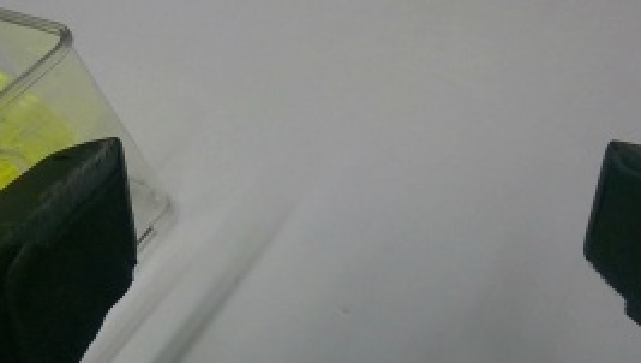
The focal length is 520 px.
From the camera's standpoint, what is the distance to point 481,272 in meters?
0.156

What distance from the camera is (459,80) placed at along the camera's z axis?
0.703ft

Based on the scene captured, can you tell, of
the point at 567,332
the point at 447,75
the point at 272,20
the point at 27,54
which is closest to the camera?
the point at 567,332

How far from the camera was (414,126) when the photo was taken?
0.664 feet

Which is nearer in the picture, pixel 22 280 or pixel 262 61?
pixel 22 280

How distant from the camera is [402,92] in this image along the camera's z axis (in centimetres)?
21.6

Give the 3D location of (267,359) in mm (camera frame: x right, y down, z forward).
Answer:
(-15, 52, 152)

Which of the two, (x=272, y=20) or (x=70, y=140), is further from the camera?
(x=272, y=20)

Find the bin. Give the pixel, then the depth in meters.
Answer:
(61, 46), 0.138 meters

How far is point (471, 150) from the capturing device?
189 mm

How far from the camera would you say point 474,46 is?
0.741 feet

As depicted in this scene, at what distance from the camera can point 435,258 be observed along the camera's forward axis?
163mm

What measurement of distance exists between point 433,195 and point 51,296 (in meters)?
0.131

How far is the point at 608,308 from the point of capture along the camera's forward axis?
0.464 feet

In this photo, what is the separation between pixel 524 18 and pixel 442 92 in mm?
60

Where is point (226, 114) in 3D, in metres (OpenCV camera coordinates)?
(-0.041, -0.030, 0.230)

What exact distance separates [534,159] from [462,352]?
7.5 centimetres
